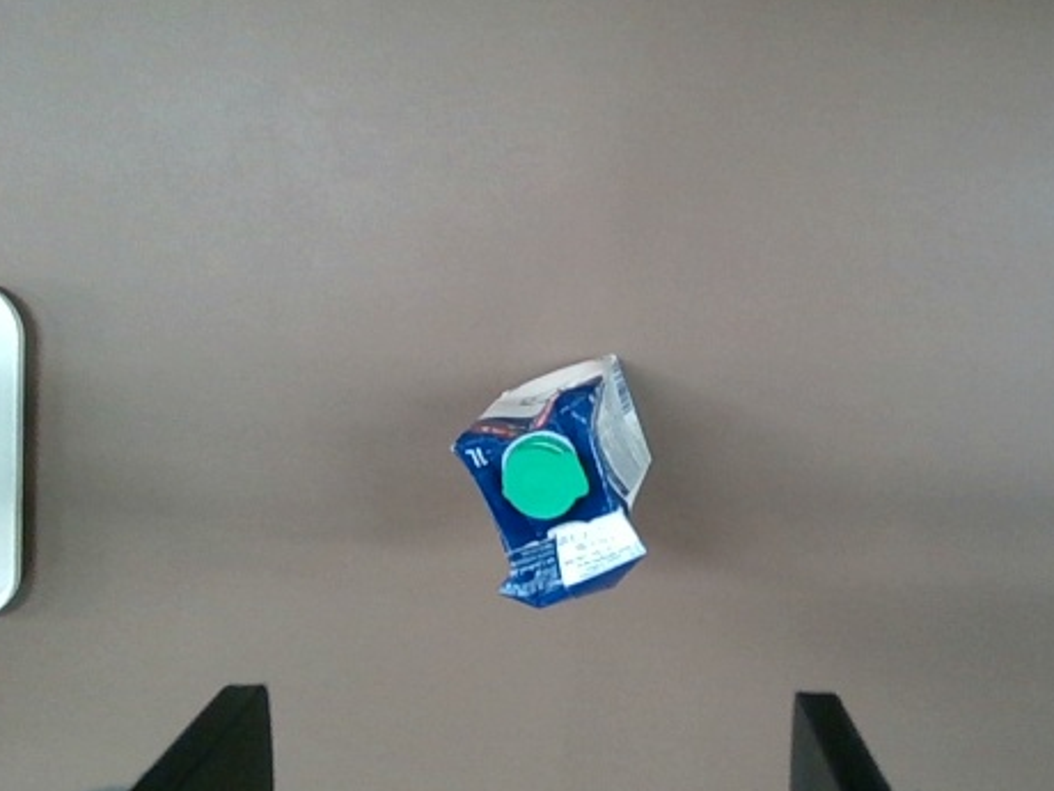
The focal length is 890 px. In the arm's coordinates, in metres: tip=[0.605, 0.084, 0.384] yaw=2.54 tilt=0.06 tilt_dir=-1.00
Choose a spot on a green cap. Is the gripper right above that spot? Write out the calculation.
Green cap: pixel (544, 480)
Where the gripper would land: (595, 500)
Offset right in the image ≈ -0.020 m
Offset up in the image ≈ 0.008 m
Image right, in the arm's axes = (cos(yaw), sin(yaw)) = (cos(2.54), sin(2.54)) = (-0.824, 0.566)
Image up, in the arm's axes = (-sin(yaw), cos(yaw)) = (-0.566, -0.824)
Move = offset right · image right + offset up · image up = -0.020 · (-0.824, 0.566) + 0.008 · (-0.566, -0.824) = (0.012, -0.018) m
Target = tip + move = (0.605, 0.084) + (0.012, -0.018) = (0.617, 0.066) m
Distance to move = √(0.012² + (-0.018)²) = 0.022 m
Lined up (within 0.02 m)? 0.022 ≥ 0.02, so no
